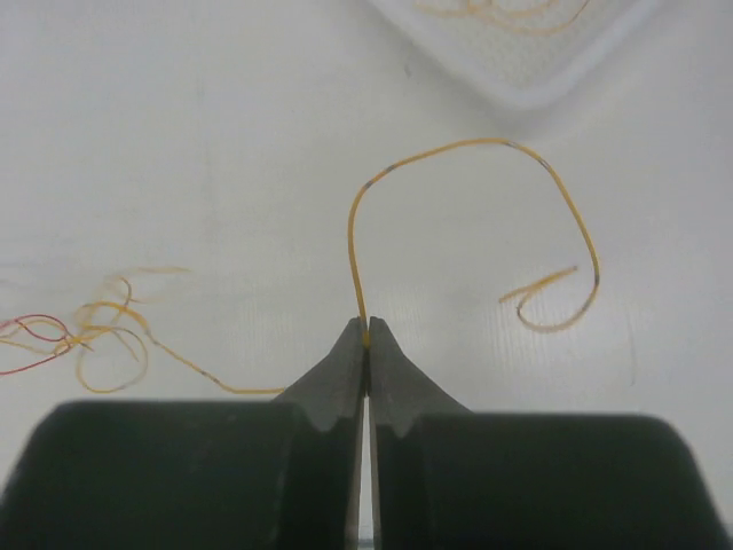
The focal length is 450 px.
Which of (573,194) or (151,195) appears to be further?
(151,195)

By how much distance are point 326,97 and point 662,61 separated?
0.311m

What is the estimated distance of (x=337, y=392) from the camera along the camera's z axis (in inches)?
3.40

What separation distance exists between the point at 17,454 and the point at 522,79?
635 mm

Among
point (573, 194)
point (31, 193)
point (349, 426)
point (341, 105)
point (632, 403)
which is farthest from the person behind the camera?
point (31, 193)

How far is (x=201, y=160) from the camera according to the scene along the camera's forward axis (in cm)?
46.9

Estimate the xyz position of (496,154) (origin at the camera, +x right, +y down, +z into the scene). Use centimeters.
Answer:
(11.4, -11.0, 42.0)

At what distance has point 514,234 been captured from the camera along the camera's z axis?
407 millimetres

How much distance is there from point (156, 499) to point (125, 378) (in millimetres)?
494

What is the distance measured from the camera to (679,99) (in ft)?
1.317

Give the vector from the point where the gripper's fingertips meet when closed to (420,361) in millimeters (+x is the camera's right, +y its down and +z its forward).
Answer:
(43, 60, 247)

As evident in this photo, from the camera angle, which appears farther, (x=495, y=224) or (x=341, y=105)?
(x=341, y=105)

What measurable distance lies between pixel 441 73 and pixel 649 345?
0.309 metres

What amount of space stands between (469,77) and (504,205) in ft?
0.430

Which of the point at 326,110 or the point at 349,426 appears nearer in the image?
the point at 349,426

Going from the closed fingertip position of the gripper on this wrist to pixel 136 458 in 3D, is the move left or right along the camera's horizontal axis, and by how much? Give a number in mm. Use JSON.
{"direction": "left", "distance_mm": 16}

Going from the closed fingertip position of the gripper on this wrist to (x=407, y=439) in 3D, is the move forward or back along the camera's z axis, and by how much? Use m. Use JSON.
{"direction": "back", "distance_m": 0.107}

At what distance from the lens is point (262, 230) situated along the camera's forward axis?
44.7 cm

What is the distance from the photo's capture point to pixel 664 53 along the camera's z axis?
41.0 centimetres

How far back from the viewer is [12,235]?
49.9 centimetres

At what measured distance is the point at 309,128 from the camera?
1.488 feet

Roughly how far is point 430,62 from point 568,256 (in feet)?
0.747

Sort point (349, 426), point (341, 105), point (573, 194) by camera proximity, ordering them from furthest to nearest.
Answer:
point (341, 105) → point (573, 194) → point (349, 426)

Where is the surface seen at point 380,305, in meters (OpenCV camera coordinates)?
(0.007, 0.029, 0.410)

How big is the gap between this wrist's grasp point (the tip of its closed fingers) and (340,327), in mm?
268

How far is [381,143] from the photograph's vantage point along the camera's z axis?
439mm

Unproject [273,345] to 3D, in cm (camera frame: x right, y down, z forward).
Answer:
(-9.5, 6.9, 42.7)
